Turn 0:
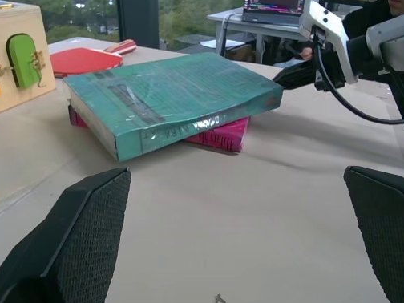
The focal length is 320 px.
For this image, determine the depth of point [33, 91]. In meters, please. Approximately 0.478 m.
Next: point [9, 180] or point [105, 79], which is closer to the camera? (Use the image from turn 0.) Point [9, 180].
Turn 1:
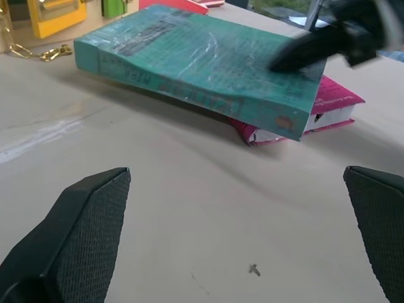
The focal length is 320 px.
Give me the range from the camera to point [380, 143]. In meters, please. Approximately 0.333 m.
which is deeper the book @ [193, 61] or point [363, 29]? The book @ [193, 61].
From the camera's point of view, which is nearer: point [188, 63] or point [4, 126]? Point [4, 126].
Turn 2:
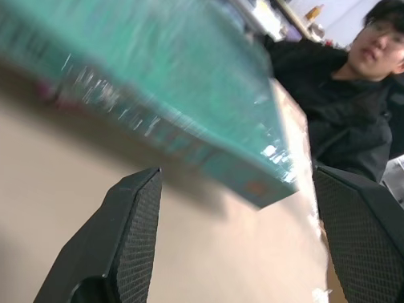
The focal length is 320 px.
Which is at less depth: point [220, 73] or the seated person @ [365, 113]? Point [220, 73].
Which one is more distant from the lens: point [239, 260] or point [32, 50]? Point [239, 260].
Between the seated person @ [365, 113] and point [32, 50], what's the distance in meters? Approximately 0.922 m.
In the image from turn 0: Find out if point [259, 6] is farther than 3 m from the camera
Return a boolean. False
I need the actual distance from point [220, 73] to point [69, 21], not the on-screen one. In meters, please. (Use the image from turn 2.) Approximately 0.109 m.
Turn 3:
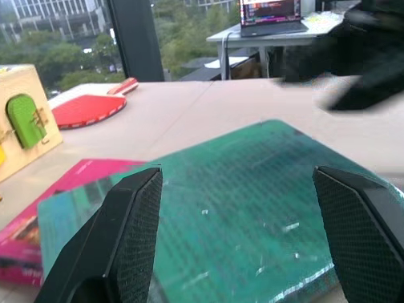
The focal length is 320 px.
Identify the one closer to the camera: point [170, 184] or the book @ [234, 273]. The book @ [234, 273].
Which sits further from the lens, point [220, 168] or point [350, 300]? Point [220, 168].
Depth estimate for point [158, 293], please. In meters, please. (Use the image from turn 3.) Approximately 0.175 m.
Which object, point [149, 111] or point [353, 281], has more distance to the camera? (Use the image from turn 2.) Point [149, 111].
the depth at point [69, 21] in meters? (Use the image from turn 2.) Approximately 0.132 m.
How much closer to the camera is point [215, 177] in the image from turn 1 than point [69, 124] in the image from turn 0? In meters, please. 0.164 m.
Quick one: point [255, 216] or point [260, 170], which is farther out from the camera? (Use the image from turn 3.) Point [260, 170].
